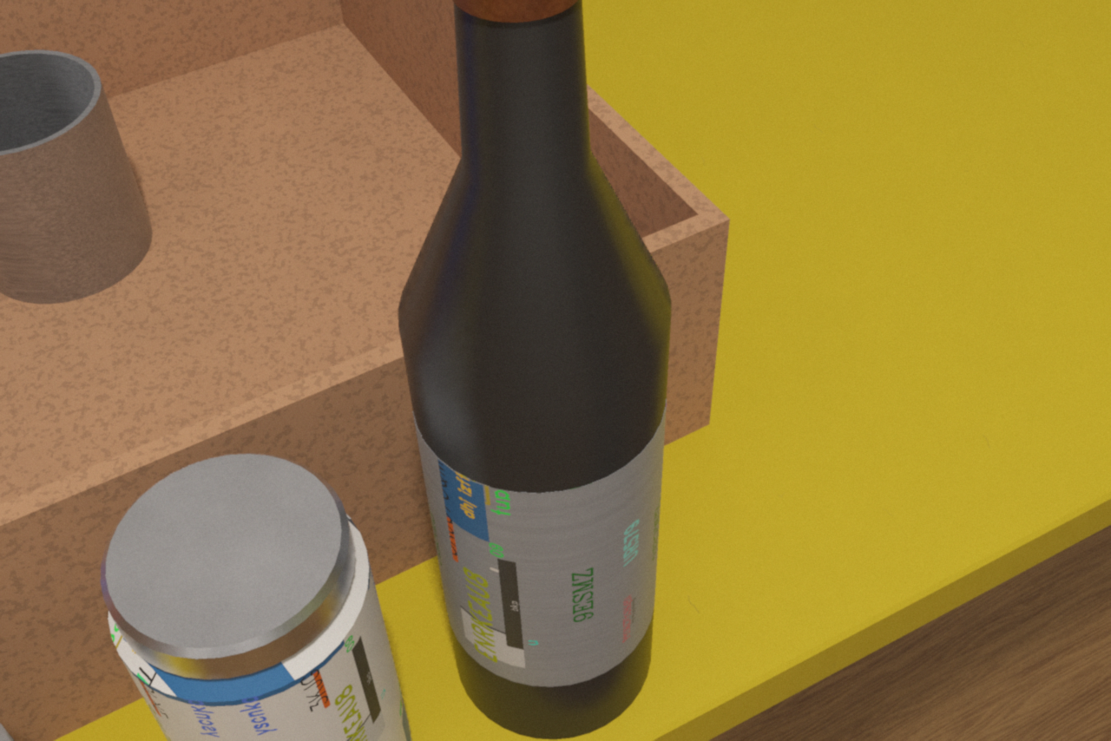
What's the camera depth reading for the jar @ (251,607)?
~33.4 cm
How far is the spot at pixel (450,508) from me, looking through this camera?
~36.9 cm
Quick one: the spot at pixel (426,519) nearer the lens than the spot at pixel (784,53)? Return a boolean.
true
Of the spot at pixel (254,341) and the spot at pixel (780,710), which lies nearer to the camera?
the spot at pixel (254,341)
